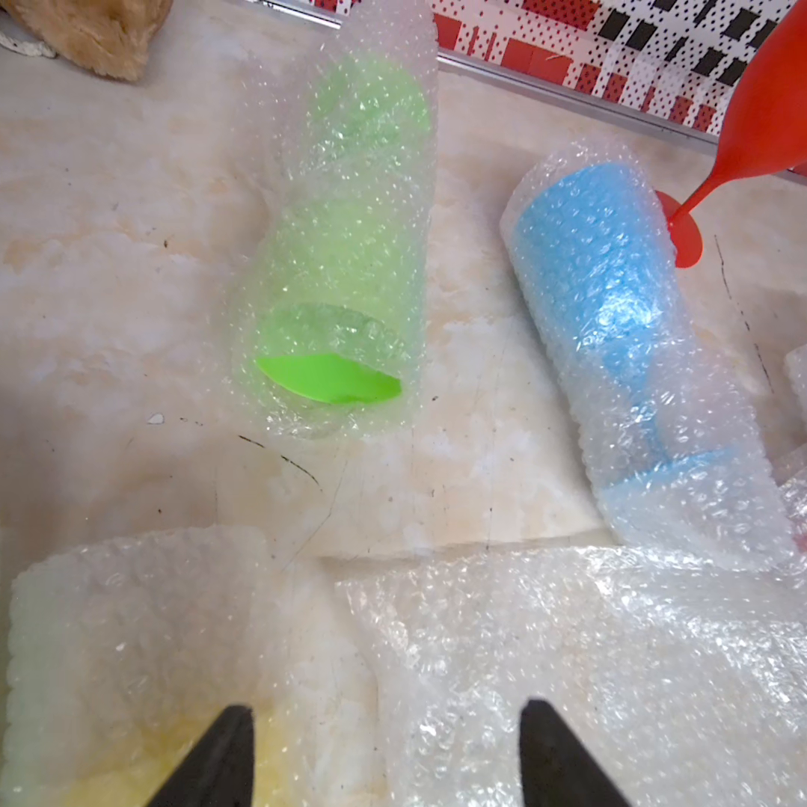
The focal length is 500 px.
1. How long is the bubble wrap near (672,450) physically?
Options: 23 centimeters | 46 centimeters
23 centimeters
